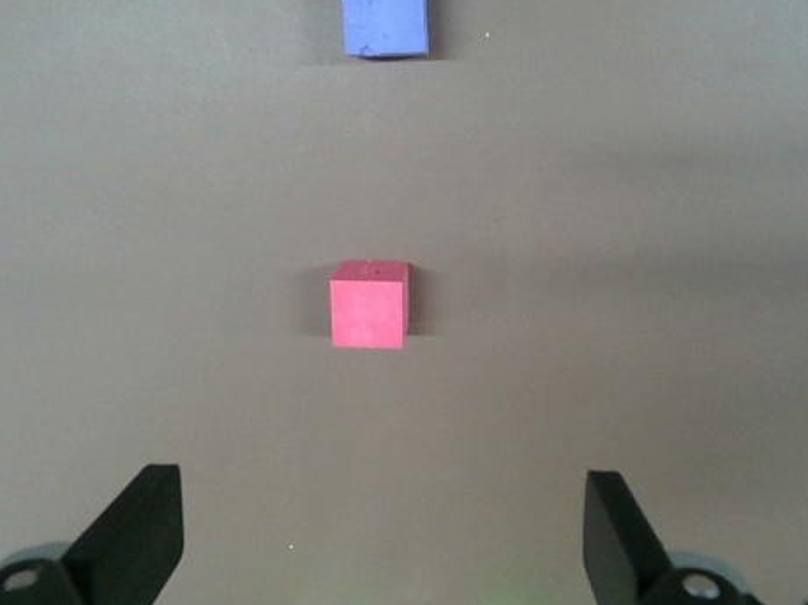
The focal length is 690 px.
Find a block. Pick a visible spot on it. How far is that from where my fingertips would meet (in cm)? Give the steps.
Where the fingertips would meet: pixel (384, 509), depth ≈ 16.4 cm
Block: pixel (383, 0), depth ≈ 50.8 cm
Ahead = object depth - fingertip depth = 50.8 - 16.4 = 34.4 cm
Right of the fingertips ≈ -2.2 cm
Down from the fingertips ≈ -24.8 cm
Straight-line distance = √(ahead² + right² + down²) = √(34.4² + (-2.2)² + (-24.8)²) = 42.5 cm
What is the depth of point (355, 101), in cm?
58.4
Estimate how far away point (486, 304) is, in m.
0.623
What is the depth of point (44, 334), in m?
0.651
